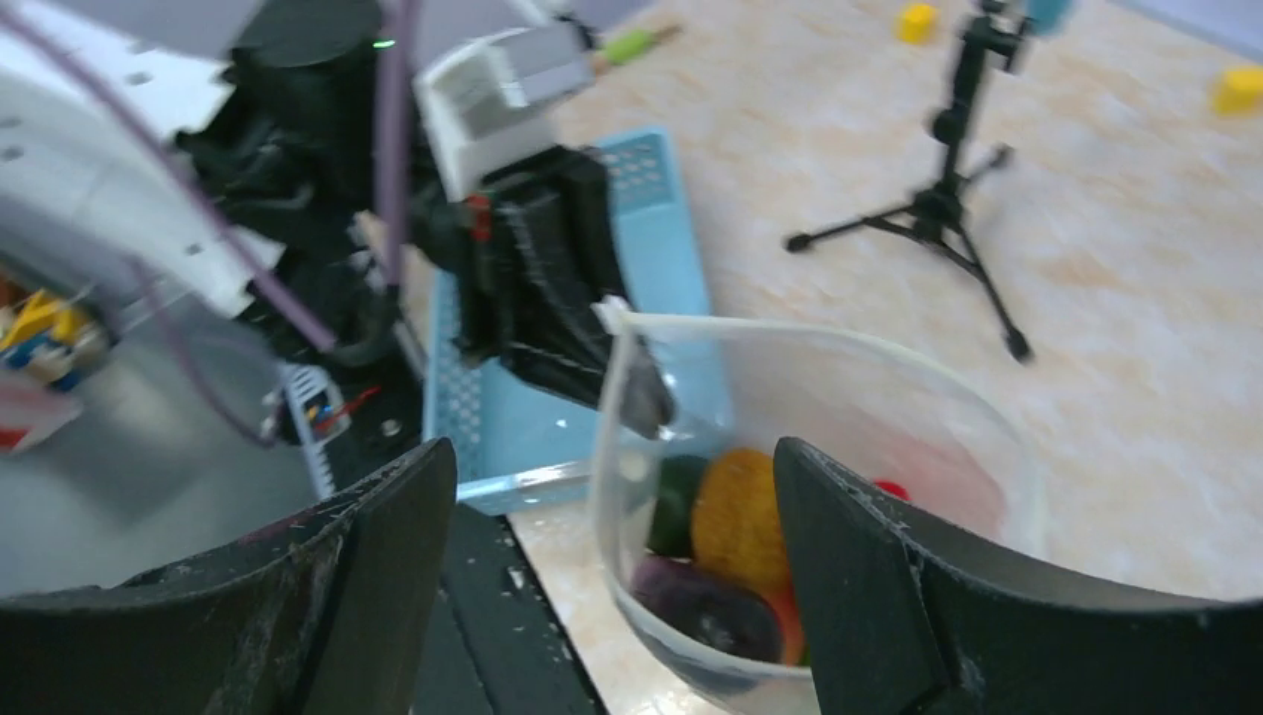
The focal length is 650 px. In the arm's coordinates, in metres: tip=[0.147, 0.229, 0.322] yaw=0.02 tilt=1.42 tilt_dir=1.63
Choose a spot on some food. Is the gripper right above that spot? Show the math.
Food: at (739, 539)
Where the gripper would land: (695, 576)
Error right in the image ≈ 0.016 m
Error up in the image ≈ 0.022 m
Image right, in the arm's axes = (cos(yaw), sin(yaw)) = (cos(0.02), sin(0.02)) = (1.000, 0.020)
Image up, in the arm's axes = (-sin(yaw), cos(yaw)) = (-0.020, 1.000)
Move = error right × image right + error up × image up = 0.016 × (1.000, 0.020) + 0.022 × (-0.020, 1.000) = (0.016, 0.022) m
New position = tip + move = (0.147, 0.229) + (0.016, 0.022) = (0.163, 0.251) m
Length of the move = √(0.016² + 0.022²) = 0.027 m
Lined up (within 0.02 m)? 0.027 ≥ 0.02, so no
